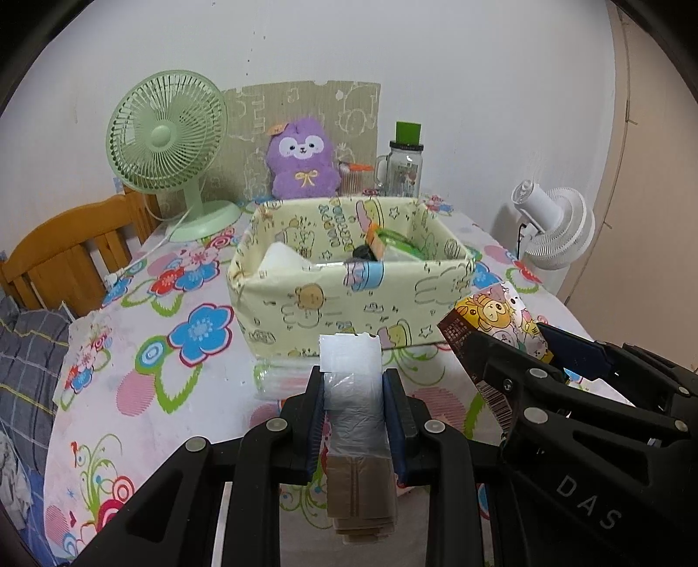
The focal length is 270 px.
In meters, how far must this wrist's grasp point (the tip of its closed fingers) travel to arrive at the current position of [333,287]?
0.074

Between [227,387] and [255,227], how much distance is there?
0.156 meters

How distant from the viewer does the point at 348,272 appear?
0.182m

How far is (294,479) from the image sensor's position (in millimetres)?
61

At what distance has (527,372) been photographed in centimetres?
7.5

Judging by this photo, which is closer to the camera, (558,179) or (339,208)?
(339,208)

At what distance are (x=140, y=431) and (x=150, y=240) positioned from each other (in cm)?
43.5

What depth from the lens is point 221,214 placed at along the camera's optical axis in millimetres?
463

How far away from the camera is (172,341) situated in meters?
0.248

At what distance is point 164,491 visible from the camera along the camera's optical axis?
0.043 m

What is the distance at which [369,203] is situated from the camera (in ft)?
0.982

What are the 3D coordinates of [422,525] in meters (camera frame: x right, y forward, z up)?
(0.048, 0.133, -0.151)

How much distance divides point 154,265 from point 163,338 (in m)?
0.200

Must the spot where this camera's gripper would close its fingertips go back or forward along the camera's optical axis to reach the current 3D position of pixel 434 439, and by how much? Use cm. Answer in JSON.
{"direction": "back", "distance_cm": 6.3}

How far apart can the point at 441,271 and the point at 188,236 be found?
1.469ft

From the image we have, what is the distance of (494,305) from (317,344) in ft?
0.496

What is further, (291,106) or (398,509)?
(291,106)

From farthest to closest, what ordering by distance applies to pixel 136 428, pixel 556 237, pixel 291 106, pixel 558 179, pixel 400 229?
pixel 558 179 → pixel 556 237 → pixel 291 106 → pixel 400 229 → pixel 136 428

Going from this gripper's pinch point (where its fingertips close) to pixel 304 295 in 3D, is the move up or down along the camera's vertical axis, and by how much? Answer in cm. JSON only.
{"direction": "up", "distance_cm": 4.1}

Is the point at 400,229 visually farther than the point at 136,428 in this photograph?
Yes

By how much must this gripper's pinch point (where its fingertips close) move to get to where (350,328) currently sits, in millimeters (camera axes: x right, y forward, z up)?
(-1, 88, 16)

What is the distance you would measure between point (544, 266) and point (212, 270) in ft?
2.730

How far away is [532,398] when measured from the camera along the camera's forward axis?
0.064 m

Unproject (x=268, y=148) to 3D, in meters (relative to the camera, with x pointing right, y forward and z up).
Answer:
(-0.172, 0.470, 0.325)

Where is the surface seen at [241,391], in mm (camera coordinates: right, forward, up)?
(-96, 213, -76)

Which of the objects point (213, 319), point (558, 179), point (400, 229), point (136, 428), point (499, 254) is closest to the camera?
point (136, 428)

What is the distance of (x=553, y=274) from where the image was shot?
3.332ft
